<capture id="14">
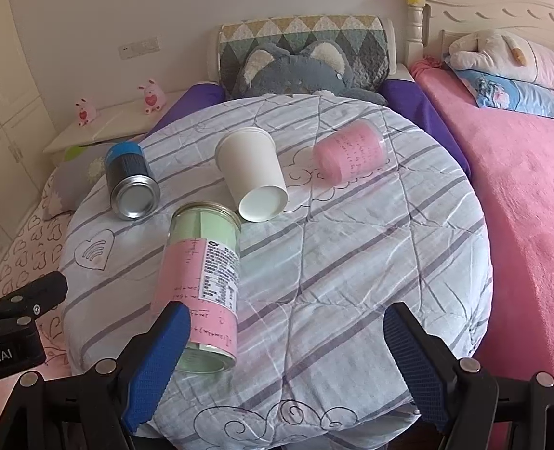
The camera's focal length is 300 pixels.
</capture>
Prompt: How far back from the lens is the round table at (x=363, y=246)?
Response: About 27 centimeters

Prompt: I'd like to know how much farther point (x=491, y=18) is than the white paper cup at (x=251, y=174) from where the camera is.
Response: About 49 centimeters

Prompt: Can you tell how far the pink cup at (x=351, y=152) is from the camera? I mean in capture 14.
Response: About 31 centimeters

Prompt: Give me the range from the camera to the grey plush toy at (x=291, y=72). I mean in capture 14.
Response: About 92 centimeters

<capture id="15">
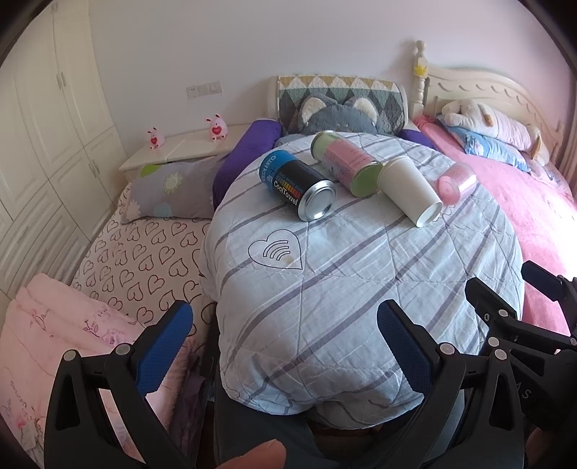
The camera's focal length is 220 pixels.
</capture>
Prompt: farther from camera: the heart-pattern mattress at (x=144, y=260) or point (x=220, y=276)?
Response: The heart-pattern mattress at (x=144, y=260)

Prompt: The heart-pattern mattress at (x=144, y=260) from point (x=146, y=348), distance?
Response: About 97 centimeters

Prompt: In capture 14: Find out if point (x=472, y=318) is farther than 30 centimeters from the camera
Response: No

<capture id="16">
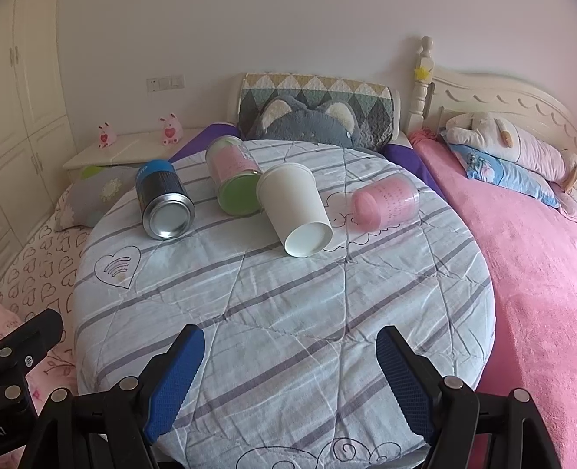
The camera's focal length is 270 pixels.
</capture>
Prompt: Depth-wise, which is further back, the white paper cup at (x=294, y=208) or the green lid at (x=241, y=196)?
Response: The green lid

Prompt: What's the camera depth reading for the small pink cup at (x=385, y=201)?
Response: About 29 centimeters

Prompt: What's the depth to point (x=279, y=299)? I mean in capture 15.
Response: About 23 centimeters

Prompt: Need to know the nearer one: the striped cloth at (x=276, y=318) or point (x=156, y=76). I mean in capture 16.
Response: The striped cloth at (x=276, y=318)

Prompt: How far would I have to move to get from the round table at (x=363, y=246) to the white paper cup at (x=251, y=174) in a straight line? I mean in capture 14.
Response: About 13 centimeters

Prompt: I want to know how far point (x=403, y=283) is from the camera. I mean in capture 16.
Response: About 26 centimeters

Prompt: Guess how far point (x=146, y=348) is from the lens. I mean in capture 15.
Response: About 7 centimeters

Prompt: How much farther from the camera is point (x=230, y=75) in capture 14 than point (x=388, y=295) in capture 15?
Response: 85 centimeters

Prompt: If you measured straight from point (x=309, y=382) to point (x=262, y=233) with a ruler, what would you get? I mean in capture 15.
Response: About 19 centimeters

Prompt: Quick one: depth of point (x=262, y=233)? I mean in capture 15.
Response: About 29 centimeters

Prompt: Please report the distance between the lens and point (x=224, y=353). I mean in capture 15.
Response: About 28 centimeters

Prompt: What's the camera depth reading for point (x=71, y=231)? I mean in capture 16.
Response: About 96 centimeters

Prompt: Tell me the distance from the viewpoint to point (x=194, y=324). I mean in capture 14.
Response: About 17 centimeters

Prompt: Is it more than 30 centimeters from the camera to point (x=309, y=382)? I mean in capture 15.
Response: No

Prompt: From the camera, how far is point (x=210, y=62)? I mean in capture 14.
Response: About 107 centimeters

